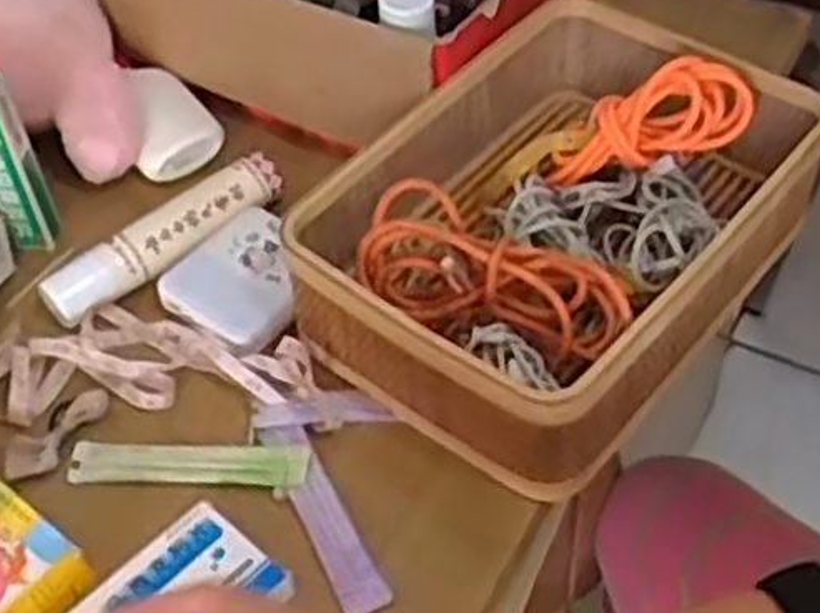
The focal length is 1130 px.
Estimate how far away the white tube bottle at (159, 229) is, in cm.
70.5
